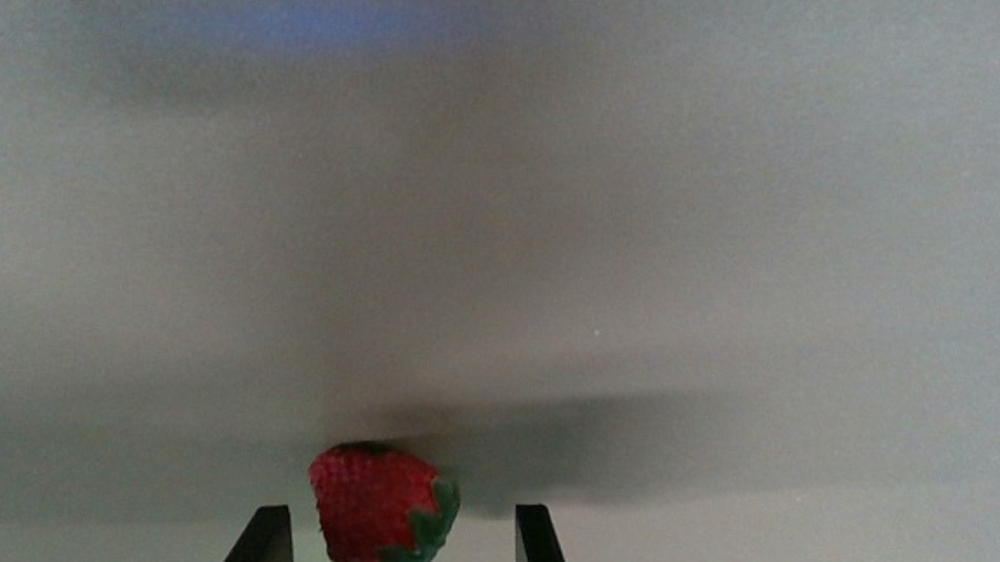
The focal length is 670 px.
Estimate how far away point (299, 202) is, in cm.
12.9
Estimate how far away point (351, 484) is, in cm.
15.8
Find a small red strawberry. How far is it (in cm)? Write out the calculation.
Pixel: (388, 510)
Endpoints: (312, 486), (442, 544)
Size in the image = sqrt((442 - 312)^2 + (544 - 486)^2) = 142 px
True size: about 3.4 cm
Distance = focal length * true size / size in the image = 670 * 3.4 / 142 = 16.0 cm
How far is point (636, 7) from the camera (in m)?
0.108
